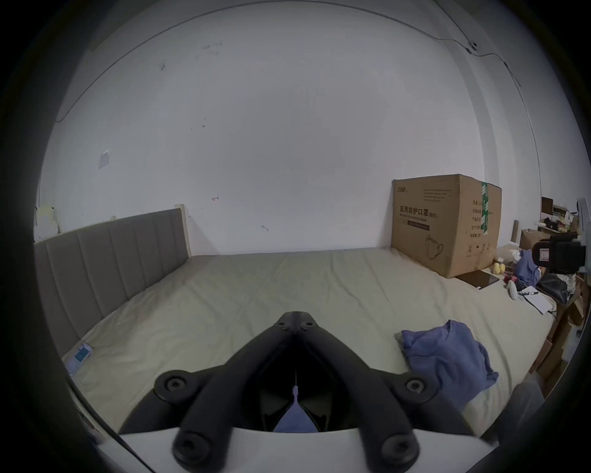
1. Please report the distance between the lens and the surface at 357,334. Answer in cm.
about 40.1 cm
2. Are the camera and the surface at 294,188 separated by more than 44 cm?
yes
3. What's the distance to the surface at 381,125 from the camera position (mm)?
about 989 mm
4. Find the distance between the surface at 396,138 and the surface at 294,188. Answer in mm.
about 860 mm
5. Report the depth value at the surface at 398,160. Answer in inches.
about 41.5 in
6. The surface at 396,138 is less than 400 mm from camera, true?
no
